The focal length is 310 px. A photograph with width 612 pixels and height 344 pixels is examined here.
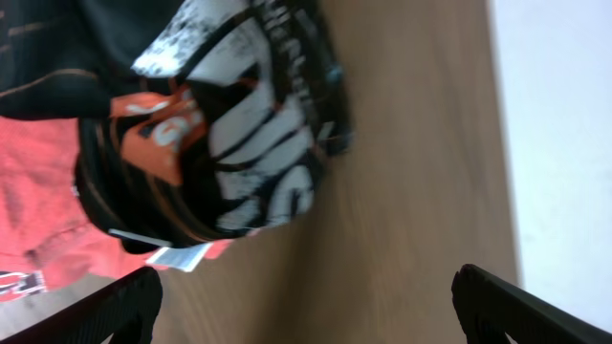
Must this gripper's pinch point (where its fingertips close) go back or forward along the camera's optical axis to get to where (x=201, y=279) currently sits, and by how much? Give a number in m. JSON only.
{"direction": "forward", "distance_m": 0.178}

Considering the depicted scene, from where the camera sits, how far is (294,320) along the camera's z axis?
329 millimetres

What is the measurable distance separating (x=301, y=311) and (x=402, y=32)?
345 millimetres

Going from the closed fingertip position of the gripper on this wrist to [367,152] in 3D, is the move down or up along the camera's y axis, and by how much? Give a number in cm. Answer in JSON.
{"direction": "up", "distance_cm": 5.7}

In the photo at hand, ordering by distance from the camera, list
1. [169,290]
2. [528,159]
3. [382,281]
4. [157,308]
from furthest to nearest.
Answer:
[528,159] → [382,281] → [169,290] → [157,308]

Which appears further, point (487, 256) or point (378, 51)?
point (487, 256)

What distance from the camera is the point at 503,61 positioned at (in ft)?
1.58

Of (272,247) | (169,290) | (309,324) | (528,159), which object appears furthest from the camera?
(528,159)

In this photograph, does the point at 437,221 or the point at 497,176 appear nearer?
the point at 437,221

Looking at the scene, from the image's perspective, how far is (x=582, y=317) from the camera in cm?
53.8

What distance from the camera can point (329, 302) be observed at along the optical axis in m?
0.35

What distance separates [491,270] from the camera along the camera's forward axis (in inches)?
21.20

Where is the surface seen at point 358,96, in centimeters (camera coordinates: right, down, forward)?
(5.5, -8.5, 34.8)

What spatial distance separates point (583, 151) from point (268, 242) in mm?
468

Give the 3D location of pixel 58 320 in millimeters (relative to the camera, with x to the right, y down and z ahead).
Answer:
(-50, 30, 62)

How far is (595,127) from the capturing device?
0.42 metres

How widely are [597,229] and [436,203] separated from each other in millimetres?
264

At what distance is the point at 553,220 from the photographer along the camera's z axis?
51.4 cm

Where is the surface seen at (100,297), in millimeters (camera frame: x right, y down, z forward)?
(-48, 29, 70)

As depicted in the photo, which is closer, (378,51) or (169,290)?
(169,290)

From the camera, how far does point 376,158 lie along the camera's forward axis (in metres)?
0.37

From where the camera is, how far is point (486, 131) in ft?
1.61

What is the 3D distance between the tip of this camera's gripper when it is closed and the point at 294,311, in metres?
0.26

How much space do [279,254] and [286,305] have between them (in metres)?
0.06

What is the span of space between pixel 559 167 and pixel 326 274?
1.344ft

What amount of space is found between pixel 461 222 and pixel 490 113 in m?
0.18

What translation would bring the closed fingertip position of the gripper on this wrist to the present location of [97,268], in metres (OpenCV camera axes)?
(-0.150, 0.034, 0.124)
